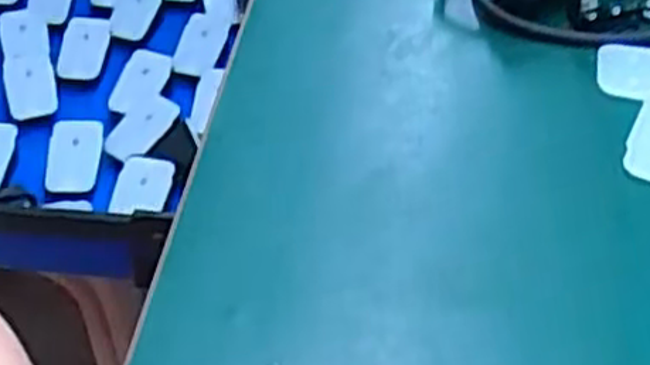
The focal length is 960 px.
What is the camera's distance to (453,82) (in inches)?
20.09

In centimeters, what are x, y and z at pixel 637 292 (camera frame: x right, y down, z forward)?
(13.5, 4.7, 41.6)

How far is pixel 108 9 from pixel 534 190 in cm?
64.7

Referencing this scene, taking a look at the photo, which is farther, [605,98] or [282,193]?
[605,98]

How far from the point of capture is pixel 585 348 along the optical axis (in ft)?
1.292

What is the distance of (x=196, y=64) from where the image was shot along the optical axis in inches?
35.50

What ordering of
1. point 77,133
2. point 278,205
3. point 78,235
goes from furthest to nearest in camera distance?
point 77,133, point 78,235, point 278,205

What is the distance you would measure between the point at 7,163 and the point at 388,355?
573 mm

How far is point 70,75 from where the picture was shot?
3.016 ft

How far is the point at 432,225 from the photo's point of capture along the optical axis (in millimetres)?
437

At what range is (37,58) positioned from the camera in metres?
0.895

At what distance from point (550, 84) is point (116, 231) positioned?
371 mm

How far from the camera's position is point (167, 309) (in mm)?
405

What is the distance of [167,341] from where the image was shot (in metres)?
0.393

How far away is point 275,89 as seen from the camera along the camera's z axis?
19.85 inches

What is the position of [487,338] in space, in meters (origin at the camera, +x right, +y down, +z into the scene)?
(0.067, 0.064, 0.395)

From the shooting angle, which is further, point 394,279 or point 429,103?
point 429,103

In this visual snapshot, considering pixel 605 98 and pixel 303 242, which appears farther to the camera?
pixel 605 98

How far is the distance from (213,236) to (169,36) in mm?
526

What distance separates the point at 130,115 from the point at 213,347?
0.508 m

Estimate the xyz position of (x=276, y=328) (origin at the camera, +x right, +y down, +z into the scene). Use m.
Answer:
(-0.020, 0.060, 0.397)

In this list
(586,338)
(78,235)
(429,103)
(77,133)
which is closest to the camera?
(586,338)

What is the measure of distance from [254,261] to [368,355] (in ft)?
0.224
